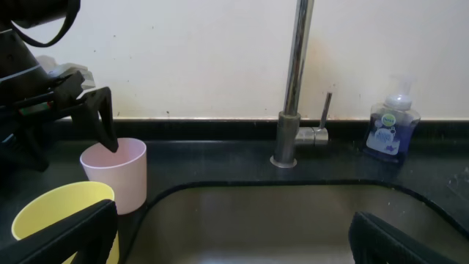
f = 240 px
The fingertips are 172 millimetres off the countertop.
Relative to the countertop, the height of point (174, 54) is 171 millimetres.
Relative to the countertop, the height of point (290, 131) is 67 millimetres.
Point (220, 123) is 39 millimetres above the countertop.
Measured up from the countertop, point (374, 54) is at 176 millimetres.
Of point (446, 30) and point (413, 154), point (446, 30) is higher.
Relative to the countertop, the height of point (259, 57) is 166 millimetres.
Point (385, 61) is 163 millimetres above the countertop.
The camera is 245 millimetres above the countertop.
